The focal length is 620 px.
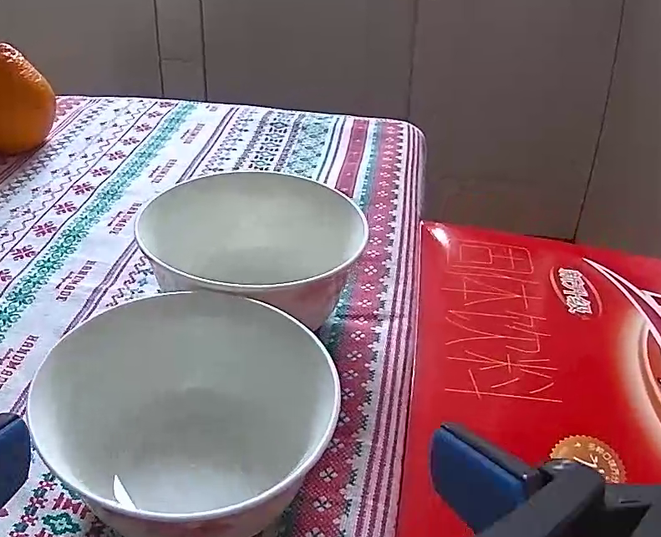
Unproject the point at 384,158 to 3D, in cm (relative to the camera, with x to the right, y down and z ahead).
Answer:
(4.4, -8.6, 48.3)

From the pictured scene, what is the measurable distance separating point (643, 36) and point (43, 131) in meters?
0.92

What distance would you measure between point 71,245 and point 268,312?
188 mm

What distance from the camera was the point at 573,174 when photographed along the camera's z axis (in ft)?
3.82

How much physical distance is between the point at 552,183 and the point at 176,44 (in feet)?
2.53

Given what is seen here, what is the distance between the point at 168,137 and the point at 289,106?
0.66 meters

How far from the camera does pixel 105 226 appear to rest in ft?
1.27

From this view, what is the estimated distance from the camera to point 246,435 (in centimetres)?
24.4

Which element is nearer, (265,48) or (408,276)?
(408,276)

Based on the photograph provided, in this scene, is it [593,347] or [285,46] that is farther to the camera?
[285,46]

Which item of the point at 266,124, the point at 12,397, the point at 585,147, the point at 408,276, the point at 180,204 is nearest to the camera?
the point at 12,397

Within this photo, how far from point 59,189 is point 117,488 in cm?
27.6

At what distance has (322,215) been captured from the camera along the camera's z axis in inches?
12.98

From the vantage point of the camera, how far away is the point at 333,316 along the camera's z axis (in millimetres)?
330

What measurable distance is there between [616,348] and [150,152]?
14.66 inches

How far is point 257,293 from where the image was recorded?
0.836ft

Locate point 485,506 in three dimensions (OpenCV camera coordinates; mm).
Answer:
(29, 43, 106)

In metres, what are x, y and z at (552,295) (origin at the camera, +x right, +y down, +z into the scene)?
(0.138, 0.016, 0.369)

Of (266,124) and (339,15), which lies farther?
(339,15)

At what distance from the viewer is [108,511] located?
0.546ft

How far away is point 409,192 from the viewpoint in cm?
44.6

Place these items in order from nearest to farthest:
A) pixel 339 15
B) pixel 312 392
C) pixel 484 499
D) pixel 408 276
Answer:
1. pixel 484 499
2. pixel 312 392
3. pixel 408 276
4. pixel 339 15

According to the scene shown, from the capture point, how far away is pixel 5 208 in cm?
40.1
